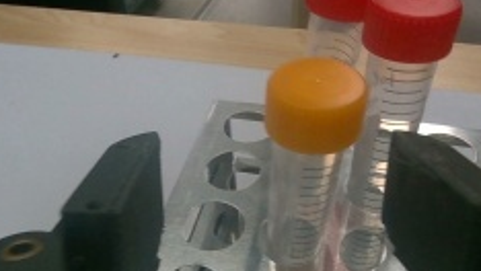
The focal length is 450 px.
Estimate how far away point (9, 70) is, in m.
0.34
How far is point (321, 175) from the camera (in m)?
0.10
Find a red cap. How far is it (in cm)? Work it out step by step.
Location: (414, 9)
Edge pixels: (367, 15), (456, 30)
Size in pixels = √((456 - 367)² + (30 - 15)²) = 90 px
True size ≈ 2.0 cm
Depth = focal length × true size / size in pixels = 450 × 2.0 / 90 = 10.0 cm
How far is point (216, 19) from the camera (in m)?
1.81
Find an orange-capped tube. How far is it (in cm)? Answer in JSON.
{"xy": [317, 87], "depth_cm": 9.0}
